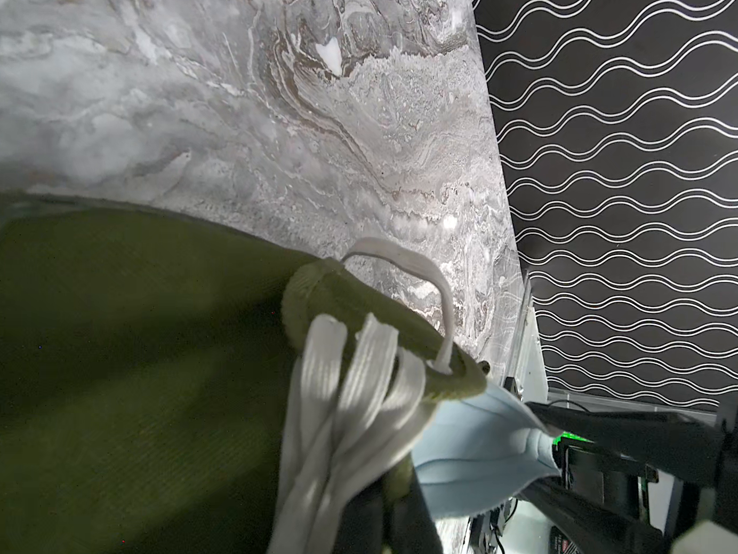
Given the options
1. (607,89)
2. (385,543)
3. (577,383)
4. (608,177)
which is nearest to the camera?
(385,543)

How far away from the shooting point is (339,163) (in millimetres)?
198

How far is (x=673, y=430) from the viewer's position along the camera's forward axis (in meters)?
0.175

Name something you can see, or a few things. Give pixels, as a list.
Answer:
- green shoe (107, 385)

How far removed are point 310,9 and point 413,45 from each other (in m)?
0.117

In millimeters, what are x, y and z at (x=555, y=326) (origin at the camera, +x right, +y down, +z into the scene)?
(355, 86, 659)

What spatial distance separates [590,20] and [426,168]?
314 millimetres

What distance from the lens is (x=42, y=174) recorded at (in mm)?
101

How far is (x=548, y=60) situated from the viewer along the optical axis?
43.5cm

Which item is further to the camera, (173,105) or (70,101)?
(173,105)

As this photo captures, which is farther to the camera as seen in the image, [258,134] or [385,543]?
[258,134]

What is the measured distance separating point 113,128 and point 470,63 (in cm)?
36.7

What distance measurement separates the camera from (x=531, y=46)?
1.429ft

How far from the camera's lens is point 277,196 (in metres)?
0.163

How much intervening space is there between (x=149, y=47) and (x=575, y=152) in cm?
51.6

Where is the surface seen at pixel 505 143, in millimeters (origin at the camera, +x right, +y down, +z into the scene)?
(201, -183, 510)

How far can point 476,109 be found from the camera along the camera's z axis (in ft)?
1.281

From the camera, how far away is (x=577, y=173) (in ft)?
1.622
